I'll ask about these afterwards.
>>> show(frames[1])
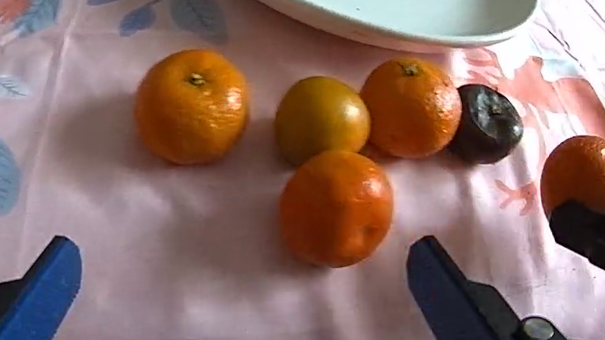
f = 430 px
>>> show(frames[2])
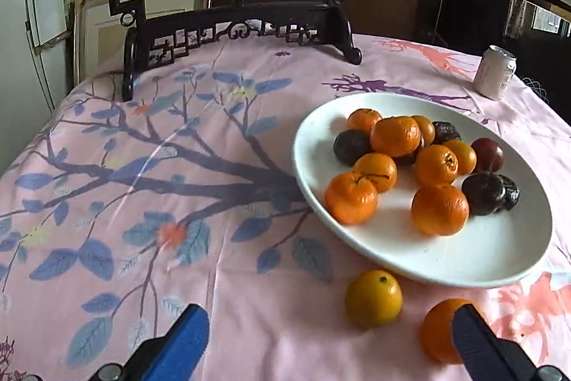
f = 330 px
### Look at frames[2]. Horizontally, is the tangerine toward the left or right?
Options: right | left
right

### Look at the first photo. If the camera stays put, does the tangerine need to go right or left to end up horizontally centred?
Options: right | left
right

